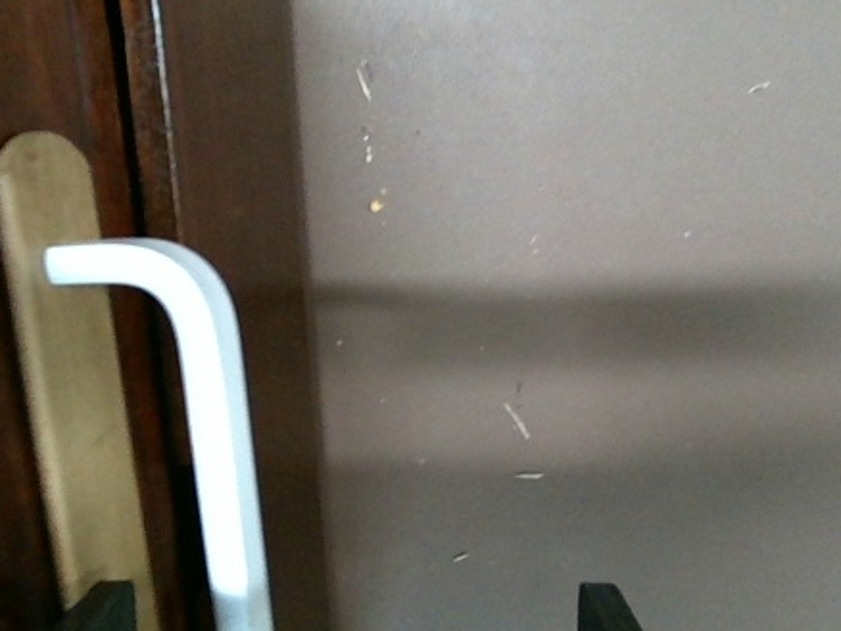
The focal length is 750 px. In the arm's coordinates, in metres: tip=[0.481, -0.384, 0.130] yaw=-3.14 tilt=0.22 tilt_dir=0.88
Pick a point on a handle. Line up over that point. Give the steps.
Handle: at (223, 484)
Where the gripper would land: (427, 394)
Gap right in the image ≈ -0.019 m
Gap up in the image ≈ 0.038 m, after correcting for the viewing angle (in raw pixels, the point is below the landing spot)
Image right, in the arm's axes = (cos(yaw), sin(yaw)) = (cos(-3.14), sin(-3.14)) = (-1.000, -0.002)
Image up, in the arm's axes = (-sin(yaw), cos(yaw)) = (0.002, -1.000)
Move = gap right × image right + gap up × image up = -0.019 × (-1.000, -0.002) + 0.038 × (0.002, -1.000) = (0.019, -0.038) m
New position = tip + move = (0.481, -0.384) + (0.019, -0.038) = (0.500, -0.422) m
Distance to move = √(0.019² + (-0.038)²) = 0.042 m
Lined up to begin with (within 0.02 m)? 0.042 ≥ 0.02, so no
